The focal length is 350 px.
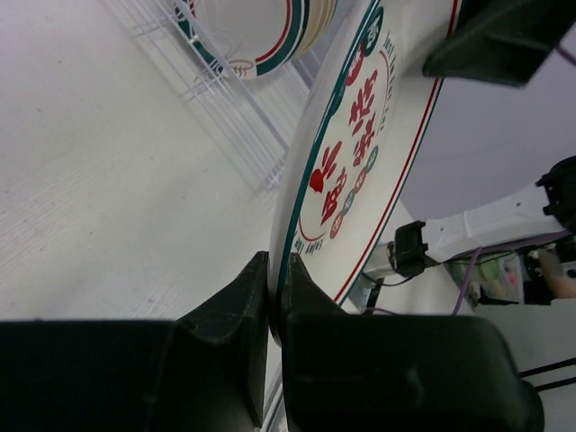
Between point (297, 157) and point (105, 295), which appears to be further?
point (105, 295)

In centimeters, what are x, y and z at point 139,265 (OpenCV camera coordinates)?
(-17.4, 5.1, 40.6)

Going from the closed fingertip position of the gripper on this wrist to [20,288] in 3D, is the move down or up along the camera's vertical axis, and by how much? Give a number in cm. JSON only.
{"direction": "down", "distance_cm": 4.6}

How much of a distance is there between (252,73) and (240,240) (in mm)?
266

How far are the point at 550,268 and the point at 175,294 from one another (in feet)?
3.315

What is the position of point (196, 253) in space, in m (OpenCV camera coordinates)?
(-0.124, 0.043, 0.465)

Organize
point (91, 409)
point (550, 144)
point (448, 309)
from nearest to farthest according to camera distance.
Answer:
1. point (91, 409)
2. point (550, 144)
3. point (448, 309)

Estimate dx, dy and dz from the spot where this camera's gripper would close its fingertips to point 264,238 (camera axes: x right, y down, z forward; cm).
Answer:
(-3.6, 1.3, 41.0)

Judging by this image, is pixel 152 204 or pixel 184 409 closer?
pixel 184 409

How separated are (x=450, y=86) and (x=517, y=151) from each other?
0.213 m

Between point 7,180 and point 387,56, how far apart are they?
14.35 inches

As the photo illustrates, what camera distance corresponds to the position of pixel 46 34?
402 mm

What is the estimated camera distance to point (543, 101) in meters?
0.696

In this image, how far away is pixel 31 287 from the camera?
1.068 ft

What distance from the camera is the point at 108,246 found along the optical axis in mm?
387

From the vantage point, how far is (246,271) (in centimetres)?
11.8

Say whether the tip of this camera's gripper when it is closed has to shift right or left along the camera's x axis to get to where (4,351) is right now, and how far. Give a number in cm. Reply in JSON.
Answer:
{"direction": "left", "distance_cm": 2.1}

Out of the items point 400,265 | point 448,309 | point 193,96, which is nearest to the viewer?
point 193,96

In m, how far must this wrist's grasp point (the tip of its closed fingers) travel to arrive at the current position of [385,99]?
0.105

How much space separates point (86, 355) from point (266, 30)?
57.1 centimetres

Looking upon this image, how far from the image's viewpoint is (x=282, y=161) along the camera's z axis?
65.0 cm

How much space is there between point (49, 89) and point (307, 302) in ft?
1.434

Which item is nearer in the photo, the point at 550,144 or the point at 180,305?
the point at 180,305

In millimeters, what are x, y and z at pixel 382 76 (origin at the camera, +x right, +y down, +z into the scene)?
(43, -68, 166)

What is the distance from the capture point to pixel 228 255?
0.501m

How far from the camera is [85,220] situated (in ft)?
1.235

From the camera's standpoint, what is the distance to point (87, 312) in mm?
353
